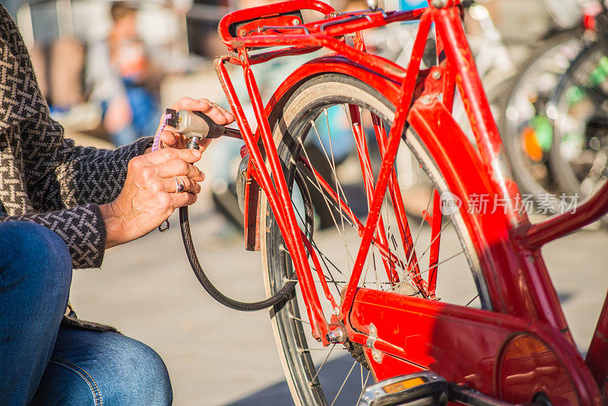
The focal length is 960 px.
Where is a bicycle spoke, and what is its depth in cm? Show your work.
Position in the image: (334, 165)
Edges: (324, 109), (349, 267)
Apparent span = √((349 − 324)² + (267 − 109)²) = 160 px
Real span ≈ 20.7 cm
Depth = focal length × real span ÷ apparent span = 960 × 20.7 ÷ 160 = 124.2 cm
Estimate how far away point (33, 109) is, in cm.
123.7
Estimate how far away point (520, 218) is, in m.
0.993
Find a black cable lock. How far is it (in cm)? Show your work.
Position in the image: (199, 133)
Edges: (181, 110), (243, 311)
Apparent span = √((243 − 181)² + (311 − 110)²) = 210 px
Real span ≈ 27.4 cm
Depth = focal length × real span ÷ apparent span = 960 × 27.4 ÷ 210 = 125.3 cm
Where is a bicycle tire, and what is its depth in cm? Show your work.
Position in the image: (522, 112)
Edges: (522, 192), (551, 37)
Apparent span = √((551 − 522)² + (192 − 37)²) = 158 px
Real span ≈ 41.3 cm
Depth = focal length × real span ÷ apparent span = 960 × 41.3 ÷ 158 = 250.9 cm
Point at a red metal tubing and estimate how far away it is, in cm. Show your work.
Position in the image: (288, 208)
Edges: (242, 51), (324, 340)
Apparent span = √((324 − 242)² + (340 − 51)²) = 300 px
Real span ≈ 37.6 cm
Depth = focal length × real span ÷ apparent span = 960 × 37.6 ÷ 300 = 120.3 cm
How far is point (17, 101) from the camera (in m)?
1.216
